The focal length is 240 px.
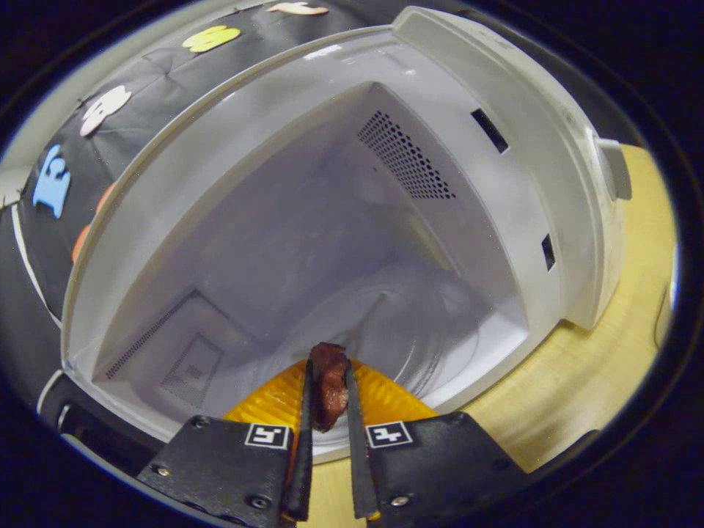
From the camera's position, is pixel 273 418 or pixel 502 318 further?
pixel 502 318

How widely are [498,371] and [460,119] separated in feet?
0.587

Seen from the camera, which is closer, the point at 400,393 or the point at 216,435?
the point at 216,435

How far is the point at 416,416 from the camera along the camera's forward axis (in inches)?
2.83

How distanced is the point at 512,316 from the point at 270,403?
0.542 ft

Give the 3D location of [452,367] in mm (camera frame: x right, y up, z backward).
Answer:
(80, -89, -154)

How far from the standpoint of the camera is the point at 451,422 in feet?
0.188

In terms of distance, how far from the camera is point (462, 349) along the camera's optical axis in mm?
161

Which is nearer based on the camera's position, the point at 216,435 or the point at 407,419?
the point at 216,435

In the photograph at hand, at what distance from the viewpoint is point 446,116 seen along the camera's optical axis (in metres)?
0.070

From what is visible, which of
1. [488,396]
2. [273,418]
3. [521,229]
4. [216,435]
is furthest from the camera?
[488,396]

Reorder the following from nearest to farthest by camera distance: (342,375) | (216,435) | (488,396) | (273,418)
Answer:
1. (216,435)
2. (273,418)
3. (342,375)
4. (488,396)

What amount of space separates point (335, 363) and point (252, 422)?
6.5 cm

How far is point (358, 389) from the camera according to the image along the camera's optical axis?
98 mm

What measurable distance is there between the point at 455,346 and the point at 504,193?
14.0 cm

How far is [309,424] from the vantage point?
6.8 cm

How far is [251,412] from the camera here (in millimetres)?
69

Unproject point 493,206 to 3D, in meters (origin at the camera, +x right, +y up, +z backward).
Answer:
(0.066, 0.030, -0.090)

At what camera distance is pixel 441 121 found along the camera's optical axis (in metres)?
0.072

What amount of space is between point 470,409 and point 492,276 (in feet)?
0.410

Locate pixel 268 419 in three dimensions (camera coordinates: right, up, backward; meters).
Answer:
(-0.029, -0.067, -0.066)

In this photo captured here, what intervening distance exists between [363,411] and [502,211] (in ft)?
0.379

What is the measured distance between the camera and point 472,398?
142mm
